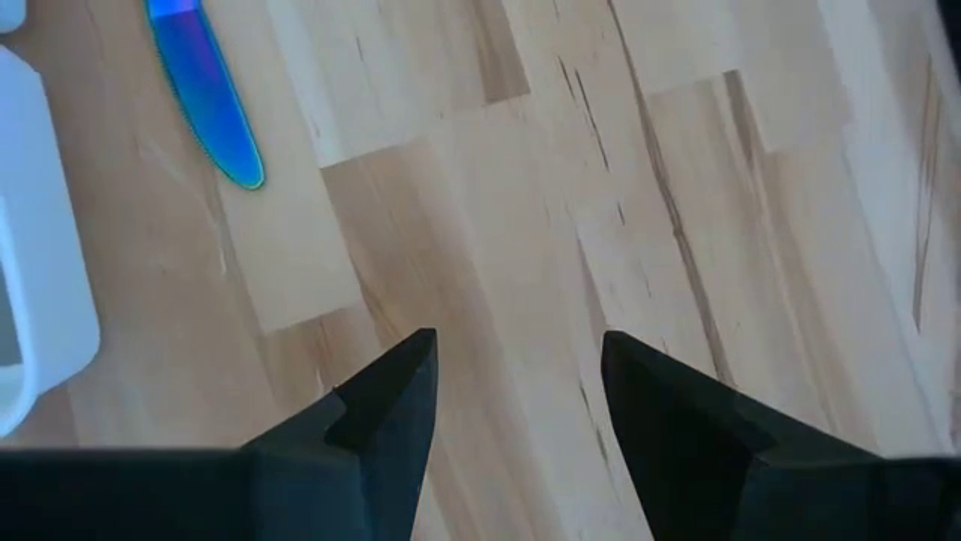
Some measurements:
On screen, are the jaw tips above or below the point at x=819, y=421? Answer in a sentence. The jaw tips appear above the point at x=819, y=421 in the image.
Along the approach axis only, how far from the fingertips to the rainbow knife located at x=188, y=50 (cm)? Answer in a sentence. The approach depth from the fingertips to the rainbow knife located at x=188, y=50 is about 9.5 cm.
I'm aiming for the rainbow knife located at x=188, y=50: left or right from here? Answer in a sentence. For alignment with the rainbow knife located at x=188, y=50, the direction of travel is left.
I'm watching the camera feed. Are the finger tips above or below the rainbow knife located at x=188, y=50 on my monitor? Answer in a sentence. The finger tips appear below the rainbow knife located at x=188, y=50 in the 2D image.
